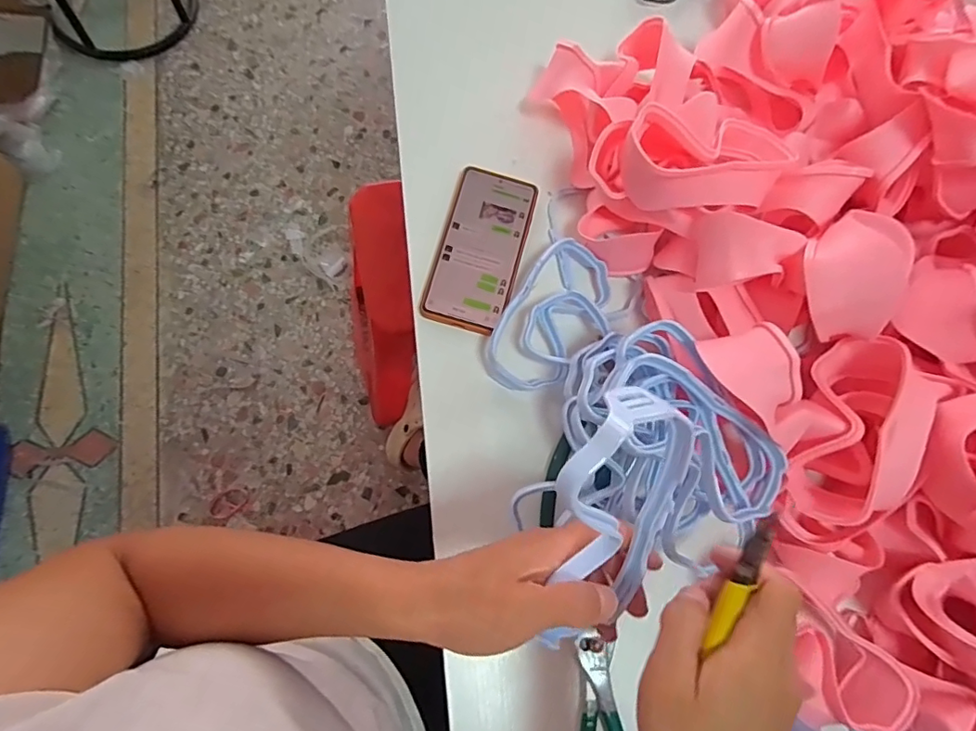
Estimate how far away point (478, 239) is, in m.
0.490
